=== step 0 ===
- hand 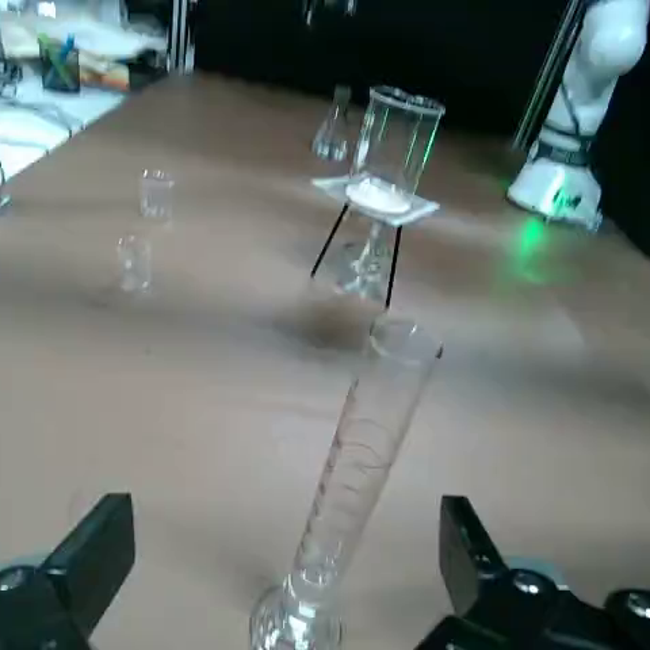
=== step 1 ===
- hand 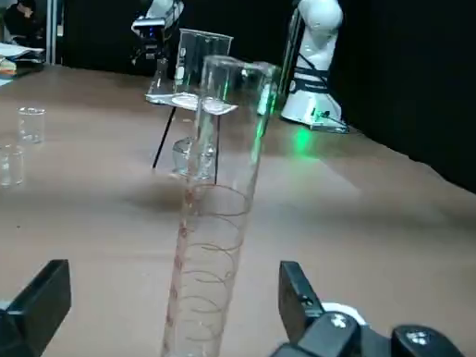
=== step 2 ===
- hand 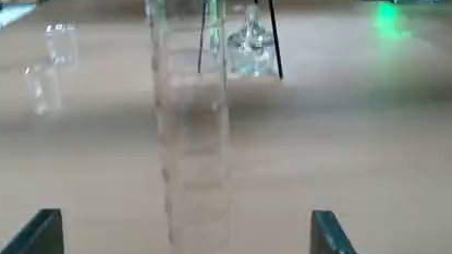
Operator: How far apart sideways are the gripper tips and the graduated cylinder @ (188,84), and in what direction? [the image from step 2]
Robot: The off-center distance of the graduated cylinder @ (188,84) from the gripper centerline is 0.1 centimeters left.
